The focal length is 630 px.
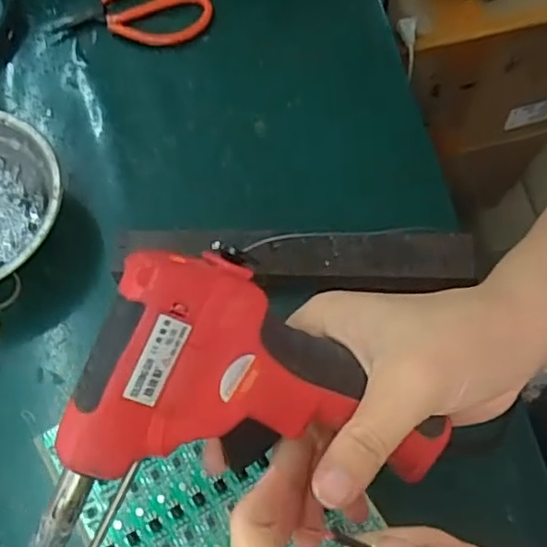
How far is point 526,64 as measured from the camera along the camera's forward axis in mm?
941

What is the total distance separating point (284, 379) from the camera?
9.16 inches

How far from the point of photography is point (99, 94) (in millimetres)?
446

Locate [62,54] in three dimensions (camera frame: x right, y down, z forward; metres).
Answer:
(-0.151, -0.151, 0.463)

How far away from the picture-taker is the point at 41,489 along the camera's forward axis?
0.32 metres

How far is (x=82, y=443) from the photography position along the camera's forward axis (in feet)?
0.69

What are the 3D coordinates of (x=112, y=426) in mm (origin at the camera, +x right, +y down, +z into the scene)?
(-57, 54, 212)

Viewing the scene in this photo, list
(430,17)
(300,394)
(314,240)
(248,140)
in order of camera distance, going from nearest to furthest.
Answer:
1. (300,394)
2. (314,240)
3. (248,140)
4. (430,17)

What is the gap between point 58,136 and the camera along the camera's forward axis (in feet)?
1.41

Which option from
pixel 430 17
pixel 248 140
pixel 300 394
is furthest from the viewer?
pixel 430 17

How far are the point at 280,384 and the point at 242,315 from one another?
0.03 m

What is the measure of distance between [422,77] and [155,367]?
772mm

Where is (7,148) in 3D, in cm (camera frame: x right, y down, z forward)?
(-16.9, -7.8, 40.3)

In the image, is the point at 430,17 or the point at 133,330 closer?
the point at 133,330

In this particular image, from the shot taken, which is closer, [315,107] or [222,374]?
[222,374]

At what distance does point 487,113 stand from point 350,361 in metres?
0.85

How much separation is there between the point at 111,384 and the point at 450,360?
0.400 feet

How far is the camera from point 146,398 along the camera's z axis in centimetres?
21.4

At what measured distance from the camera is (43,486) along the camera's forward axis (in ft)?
1.06

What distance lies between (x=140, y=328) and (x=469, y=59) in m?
0.80

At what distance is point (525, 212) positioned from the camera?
50.54 inches

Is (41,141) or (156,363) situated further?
(41,141)

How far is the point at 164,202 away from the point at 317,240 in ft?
0.34
